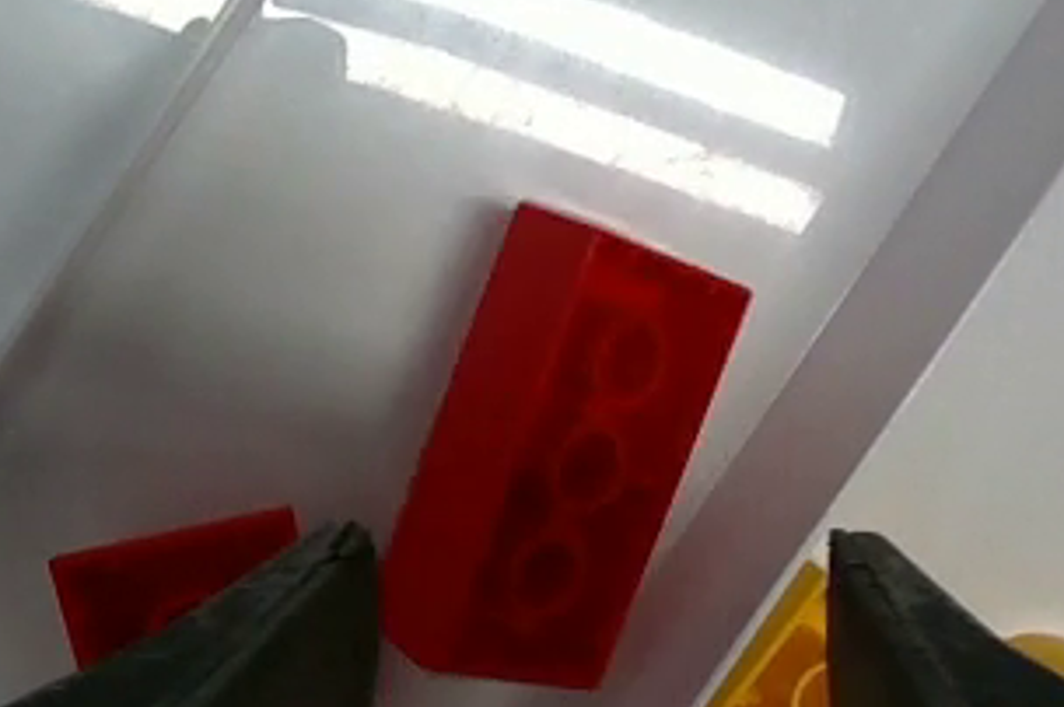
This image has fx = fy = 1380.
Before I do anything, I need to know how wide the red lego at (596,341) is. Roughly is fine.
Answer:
3 cm.
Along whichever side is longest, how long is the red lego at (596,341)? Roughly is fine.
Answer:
6 cm.
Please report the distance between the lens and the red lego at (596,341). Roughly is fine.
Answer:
18 cm.
